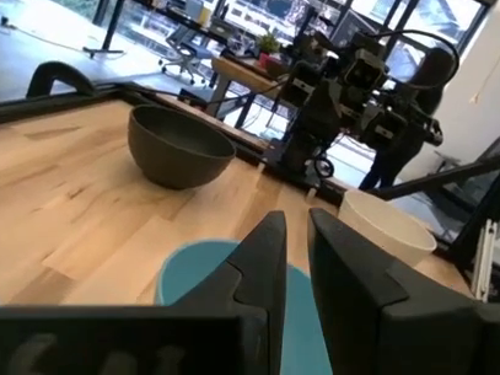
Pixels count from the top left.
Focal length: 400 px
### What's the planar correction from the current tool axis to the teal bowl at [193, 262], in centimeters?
5.8 to the left, 11.6 down

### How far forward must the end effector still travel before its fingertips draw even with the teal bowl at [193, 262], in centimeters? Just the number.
15.1

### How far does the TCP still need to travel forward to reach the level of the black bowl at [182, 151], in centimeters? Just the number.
35.4

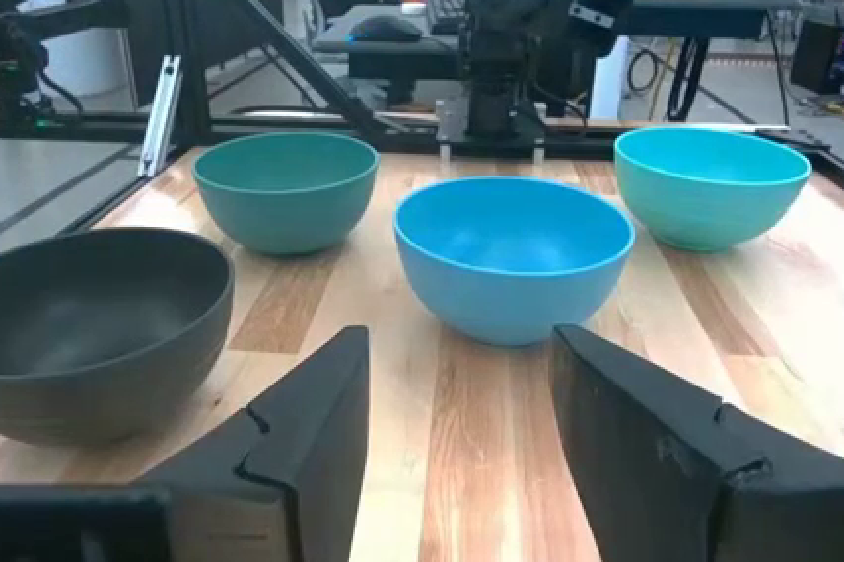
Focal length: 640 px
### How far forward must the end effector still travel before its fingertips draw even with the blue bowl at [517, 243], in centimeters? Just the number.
35.0

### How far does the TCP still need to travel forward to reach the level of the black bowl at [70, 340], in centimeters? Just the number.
22.5

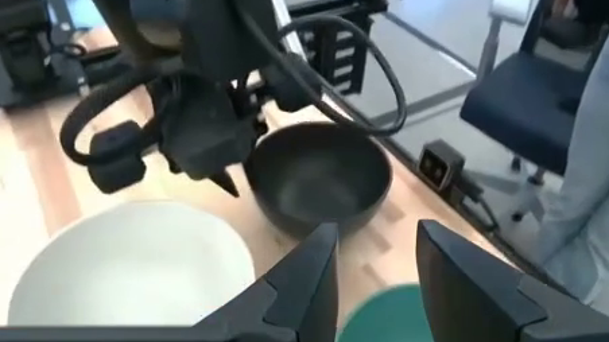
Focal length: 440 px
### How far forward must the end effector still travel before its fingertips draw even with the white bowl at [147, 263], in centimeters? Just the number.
20.2

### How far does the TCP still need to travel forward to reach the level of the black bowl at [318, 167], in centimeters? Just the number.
38.7

